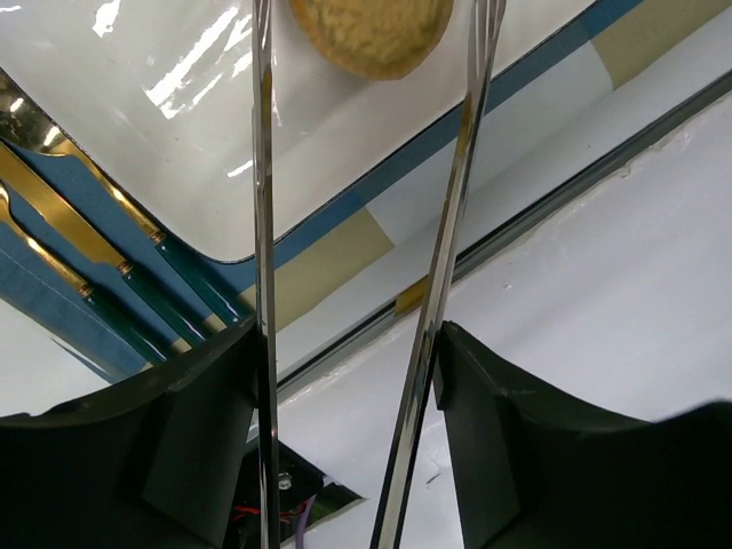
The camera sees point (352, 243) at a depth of 0.253 m.
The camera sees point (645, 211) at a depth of 0.274 m.
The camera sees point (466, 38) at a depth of 0.198 m.
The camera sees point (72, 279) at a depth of 0.238 m.
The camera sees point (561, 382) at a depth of 0.337 m.
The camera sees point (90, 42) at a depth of 0.179 m.
